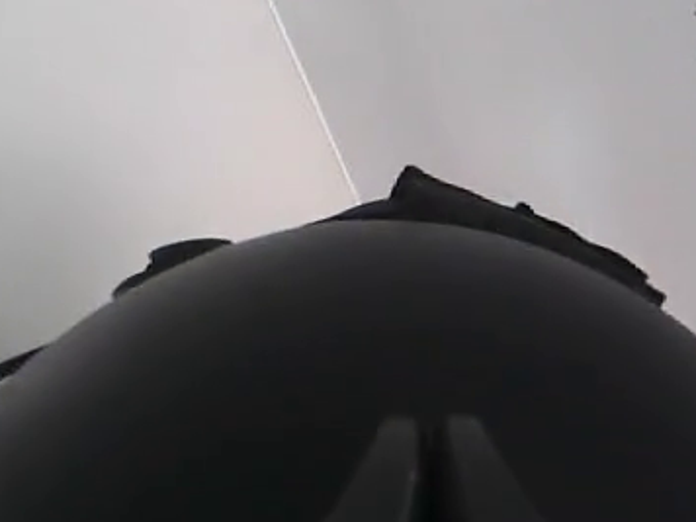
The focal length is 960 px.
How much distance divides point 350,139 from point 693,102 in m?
0.473

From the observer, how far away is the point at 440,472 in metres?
0.102

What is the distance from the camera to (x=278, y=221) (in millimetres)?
1053

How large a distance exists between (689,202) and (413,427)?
57.7cm

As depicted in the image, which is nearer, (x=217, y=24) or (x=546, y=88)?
(x=546, y=88)

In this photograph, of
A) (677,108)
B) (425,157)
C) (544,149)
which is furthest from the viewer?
(425,157)

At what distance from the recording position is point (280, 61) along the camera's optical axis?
0.998 meters

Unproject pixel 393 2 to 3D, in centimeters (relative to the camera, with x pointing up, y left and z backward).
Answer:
(21.0, -3.7, -77.7)

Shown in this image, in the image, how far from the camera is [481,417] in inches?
4.93

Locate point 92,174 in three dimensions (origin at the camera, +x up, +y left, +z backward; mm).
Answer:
(81, 236, -926)

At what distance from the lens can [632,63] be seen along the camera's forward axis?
23.81 inches

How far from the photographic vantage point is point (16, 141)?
0.879m

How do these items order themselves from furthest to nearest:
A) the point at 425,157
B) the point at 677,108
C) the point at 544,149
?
1. the point at 425,157
2. the point at 544,149
3. the point at 677,108

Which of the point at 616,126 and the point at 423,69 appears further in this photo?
the point at 423,69

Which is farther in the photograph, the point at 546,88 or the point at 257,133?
the point at 257,133

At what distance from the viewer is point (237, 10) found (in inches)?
37.62

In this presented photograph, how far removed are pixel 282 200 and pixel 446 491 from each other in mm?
954

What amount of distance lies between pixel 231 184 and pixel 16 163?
0.211 m

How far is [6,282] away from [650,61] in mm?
610

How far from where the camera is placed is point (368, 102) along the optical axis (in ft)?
3.038

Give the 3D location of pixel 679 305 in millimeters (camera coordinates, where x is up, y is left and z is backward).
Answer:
(-35, -254, -723)

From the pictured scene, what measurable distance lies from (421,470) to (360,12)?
76.6 cm

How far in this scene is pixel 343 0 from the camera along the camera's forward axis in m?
0.843
